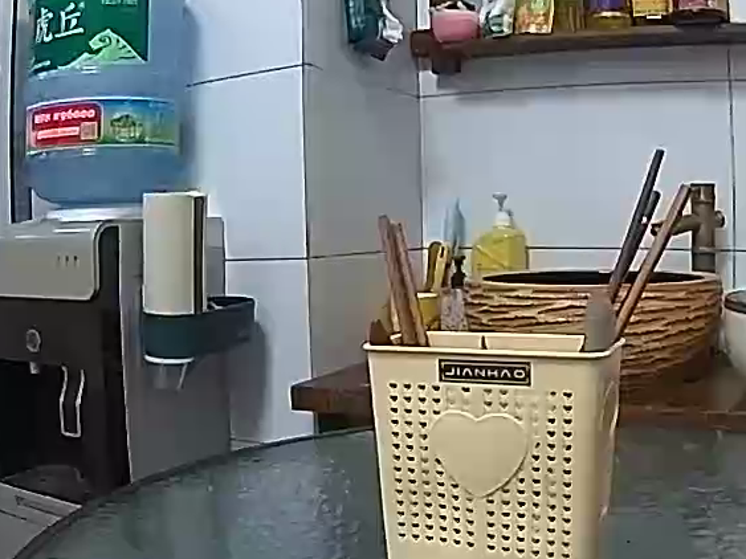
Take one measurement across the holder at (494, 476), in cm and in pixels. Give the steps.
Real size ≈ 13.6 cm
Edges: (379, 472), (611, 476)
Size in the image = √((611 − 379)² + (476 − 472)²) = 232 px
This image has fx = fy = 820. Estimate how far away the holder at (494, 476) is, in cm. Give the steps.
Depth = focal length × real size / size in the image = 820 × 13.6 / 232 = 48.1 cm
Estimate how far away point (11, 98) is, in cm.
126.7
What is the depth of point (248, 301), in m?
1.219
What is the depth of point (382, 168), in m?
1.428
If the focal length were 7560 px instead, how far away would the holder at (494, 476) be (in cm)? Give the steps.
Depth = focal length × real size / size in the image = 7560 × 13.6 / 232 = 443.2 cm
